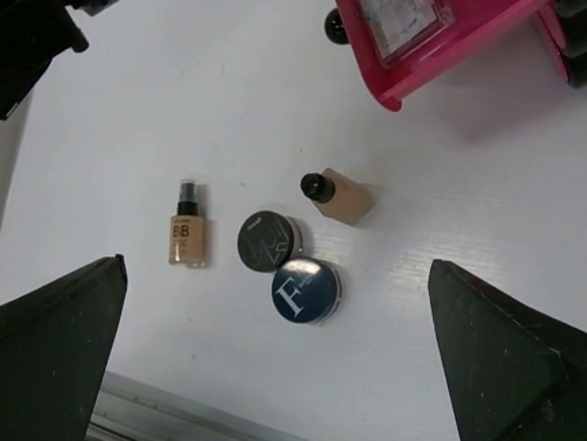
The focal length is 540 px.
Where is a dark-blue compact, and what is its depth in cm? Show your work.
Pixel: (305, 290)
Edges: (272, 290), (341, 290)
Apparent size = 341 - 272 = 69 px
Actual size ≈ 6.7 cm
Distance from the camera = focal length · actual size / apparent size = 540 · 6.7 / 69 = 52.4 cm
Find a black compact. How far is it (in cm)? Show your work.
Pixel: (268, 240)
Edges: (269, 210), (269, 272)
Apparent size = 272 - 210 = 62 px
Actual size ≈ 6.1 cm
Distance from the camera = focal length · actual size / apparent size = 540 · 6.1 / 62 = 53.1 cm
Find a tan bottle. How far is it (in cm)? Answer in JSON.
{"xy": [187, 238], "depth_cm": 57.8}
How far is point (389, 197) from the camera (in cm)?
50.5
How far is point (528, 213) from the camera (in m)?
0.44
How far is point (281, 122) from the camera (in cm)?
58.3
